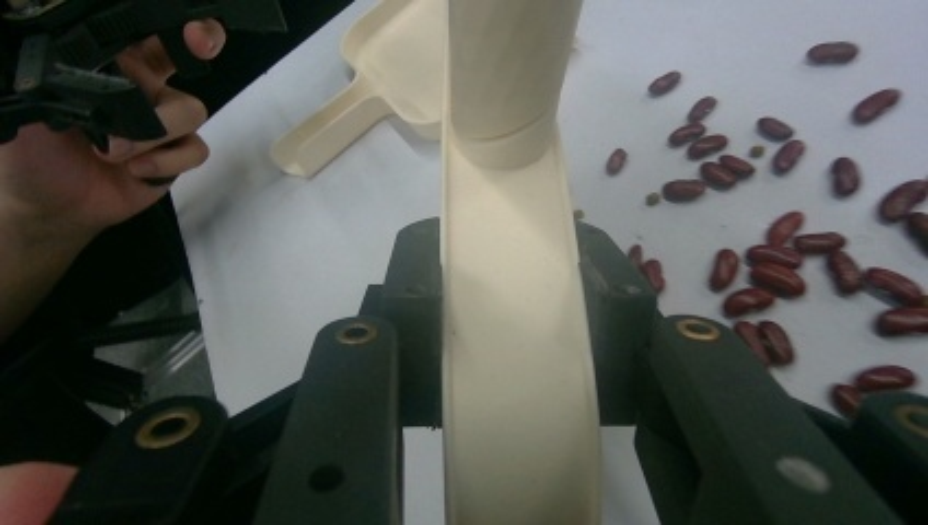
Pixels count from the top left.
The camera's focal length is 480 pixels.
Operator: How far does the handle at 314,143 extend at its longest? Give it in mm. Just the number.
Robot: 82
